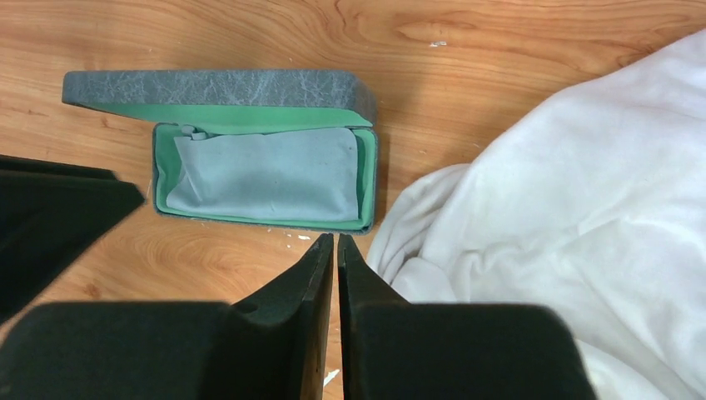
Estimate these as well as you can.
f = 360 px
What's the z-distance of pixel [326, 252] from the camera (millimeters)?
124 mm
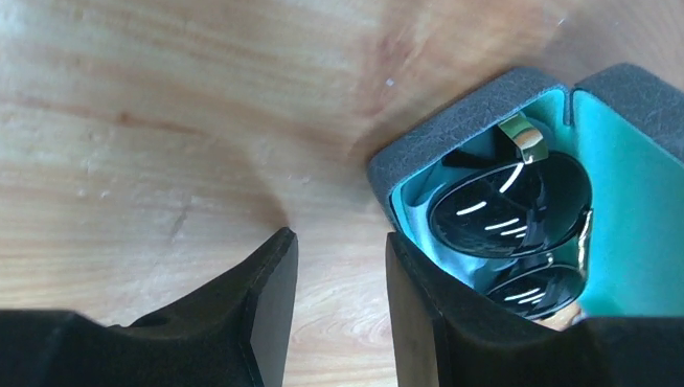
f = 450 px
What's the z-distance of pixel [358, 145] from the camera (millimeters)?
139 mm
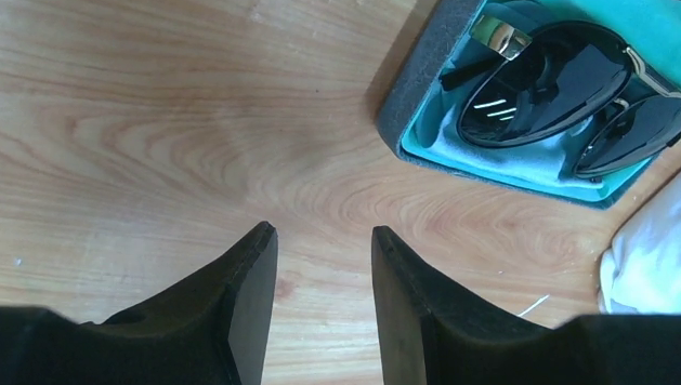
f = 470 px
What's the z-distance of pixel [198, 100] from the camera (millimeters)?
129 mm
